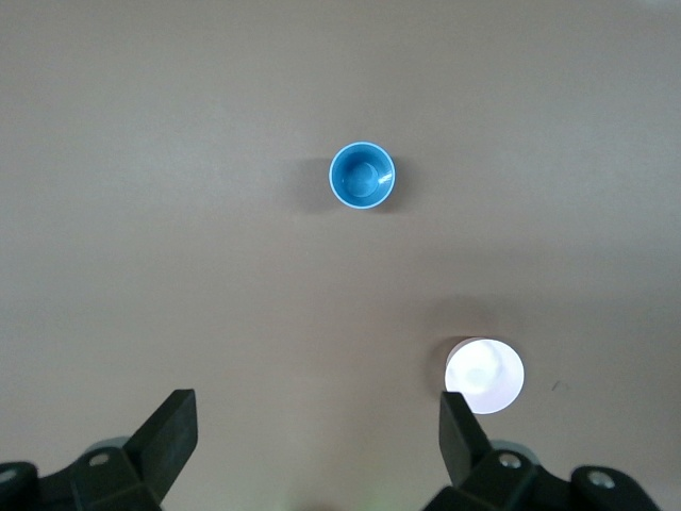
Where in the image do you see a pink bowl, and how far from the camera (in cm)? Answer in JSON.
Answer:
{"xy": [484, 375], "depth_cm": 65.1}

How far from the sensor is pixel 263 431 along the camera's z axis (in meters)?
0.683

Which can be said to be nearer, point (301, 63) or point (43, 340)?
point (301, 63)

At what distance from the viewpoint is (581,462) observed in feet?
2.237

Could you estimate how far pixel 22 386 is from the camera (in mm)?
678

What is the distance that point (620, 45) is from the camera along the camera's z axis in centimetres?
59.0

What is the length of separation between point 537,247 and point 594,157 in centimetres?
15.6

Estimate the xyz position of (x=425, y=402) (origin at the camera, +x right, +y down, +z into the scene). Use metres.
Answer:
(0.133, 0.233, 0.671)

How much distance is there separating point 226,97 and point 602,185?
0.581 metres

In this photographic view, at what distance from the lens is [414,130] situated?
0.612 metres

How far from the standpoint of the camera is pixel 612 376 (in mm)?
660

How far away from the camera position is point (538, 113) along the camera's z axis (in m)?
0.605

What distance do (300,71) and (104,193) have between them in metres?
0.352

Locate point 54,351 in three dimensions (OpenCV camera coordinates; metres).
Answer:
(-0.473, 0.150, 0.669)

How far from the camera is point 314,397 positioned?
0.673m

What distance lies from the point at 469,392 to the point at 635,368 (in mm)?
273

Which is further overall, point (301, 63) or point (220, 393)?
point (220, 393)

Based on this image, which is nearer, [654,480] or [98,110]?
[98,110]
